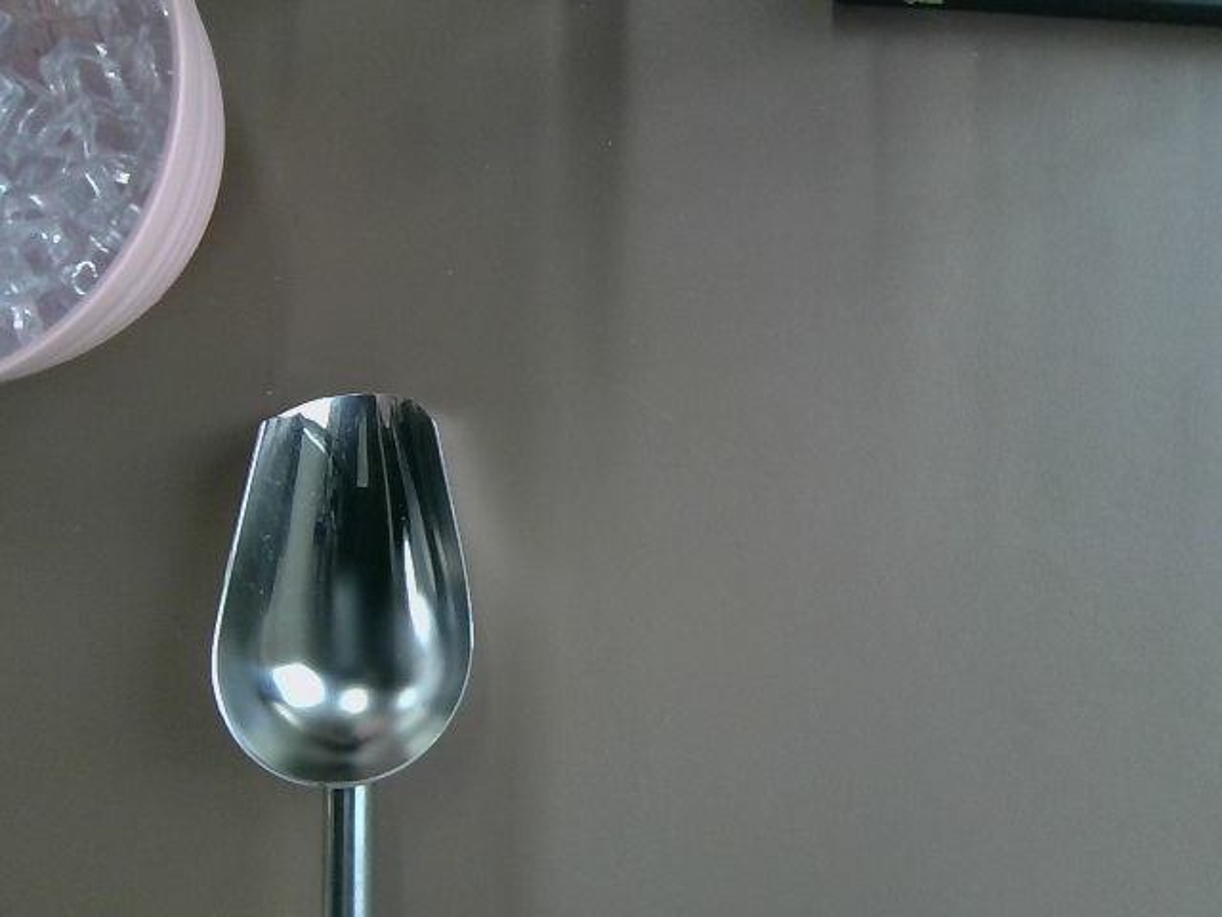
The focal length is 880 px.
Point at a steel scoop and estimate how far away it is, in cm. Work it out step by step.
Position in the image: (344, 595)
Edges: (214, 632), (468, 674)
Apparent size = √((468 − 214)² + (674 − 632)²) = 257 px
Physical size ≈ 9.6 cm
Depth = focal length × physical size / apparent size = 880 × 9.6 / 257 = 32.9 cm
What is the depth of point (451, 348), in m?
0.359
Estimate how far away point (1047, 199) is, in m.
0.350
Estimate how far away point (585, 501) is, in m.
0.358
